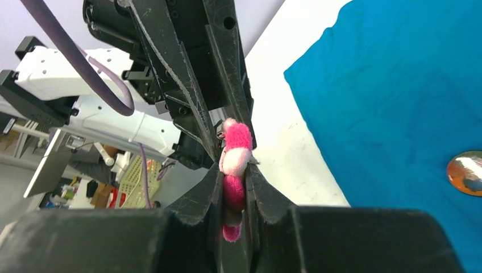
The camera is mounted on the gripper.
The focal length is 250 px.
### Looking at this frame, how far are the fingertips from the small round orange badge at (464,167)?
around 24.3 cm

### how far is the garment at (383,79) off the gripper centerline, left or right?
21.1 cm to the right

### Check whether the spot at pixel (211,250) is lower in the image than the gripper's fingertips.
yes

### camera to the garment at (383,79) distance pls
around 35.1 cm

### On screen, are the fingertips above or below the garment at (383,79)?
below

